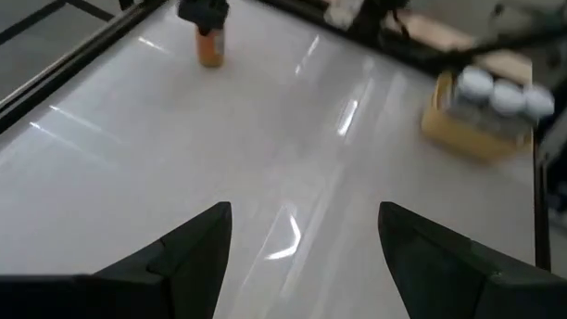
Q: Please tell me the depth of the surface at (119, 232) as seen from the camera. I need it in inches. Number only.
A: 13.7
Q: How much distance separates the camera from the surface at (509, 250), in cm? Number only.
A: 42.1
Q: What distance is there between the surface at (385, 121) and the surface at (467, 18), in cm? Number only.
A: 239.6
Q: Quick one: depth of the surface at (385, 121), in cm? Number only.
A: 50.9
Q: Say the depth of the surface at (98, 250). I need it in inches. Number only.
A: 13.2
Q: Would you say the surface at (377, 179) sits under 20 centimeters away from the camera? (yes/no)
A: No.
